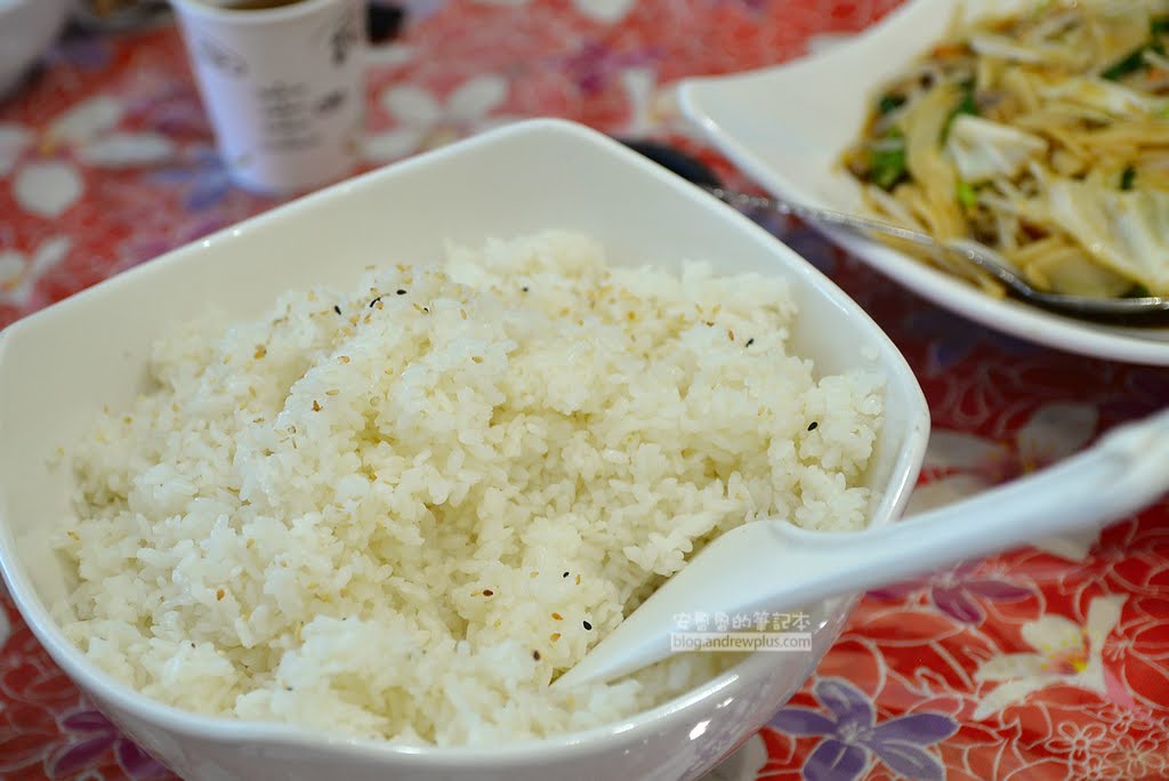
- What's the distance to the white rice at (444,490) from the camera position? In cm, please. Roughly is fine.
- It's roughly 34 cm from the lens.
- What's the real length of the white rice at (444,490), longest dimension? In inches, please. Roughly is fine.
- It's 7 in long.
